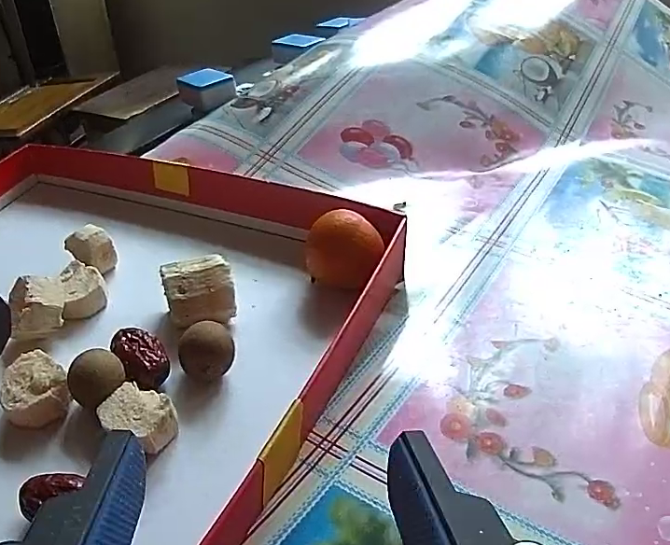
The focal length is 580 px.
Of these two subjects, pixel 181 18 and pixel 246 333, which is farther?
pixel 181 18

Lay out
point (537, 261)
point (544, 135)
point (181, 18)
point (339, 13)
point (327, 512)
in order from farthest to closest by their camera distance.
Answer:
point (181, 18) > point (339, 13) > point (544, 135) > point (537, 261) > point (327, 512)

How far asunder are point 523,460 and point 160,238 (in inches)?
8.23

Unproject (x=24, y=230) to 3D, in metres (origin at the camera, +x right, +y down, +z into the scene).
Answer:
(-0.183, -0.027, 0.306)

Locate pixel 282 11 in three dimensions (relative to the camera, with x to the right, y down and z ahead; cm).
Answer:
(-13.5, -76.1, 155.4)

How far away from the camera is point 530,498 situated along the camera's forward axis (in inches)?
6.91

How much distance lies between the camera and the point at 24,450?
0.611 feet

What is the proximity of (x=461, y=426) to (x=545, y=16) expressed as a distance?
39.8 centimetres

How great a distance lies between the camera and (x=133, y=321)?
24.3 centimetres

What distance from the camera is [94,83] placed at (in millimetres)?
1462

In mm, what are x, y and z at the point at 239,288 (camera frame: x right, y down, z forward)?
(-44, 7, 261)

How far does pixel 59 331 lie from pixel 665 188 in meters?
0.361

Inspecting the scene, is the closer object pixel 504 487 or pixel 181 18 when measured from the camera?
pixel 504 487

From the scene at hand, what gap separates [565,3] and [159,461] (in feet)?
1.651

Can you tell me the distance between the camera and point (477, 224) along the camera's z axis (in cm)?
30.4

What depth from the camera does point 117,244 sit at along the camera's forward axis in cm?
29.0

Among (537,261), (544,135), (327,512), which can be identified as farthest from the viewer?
(544,135)

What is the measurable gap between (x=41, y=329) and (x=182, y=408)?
7.5 cm

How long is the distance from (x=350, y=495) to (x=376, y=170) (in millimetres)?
216

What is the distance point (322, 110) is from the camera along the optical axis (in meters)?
0.376

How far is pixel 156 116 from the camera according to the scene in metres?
0.449

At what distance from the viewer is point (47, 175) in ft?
1.142

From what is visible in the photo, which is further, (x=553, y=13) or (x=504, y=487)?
(x=553, y=13)
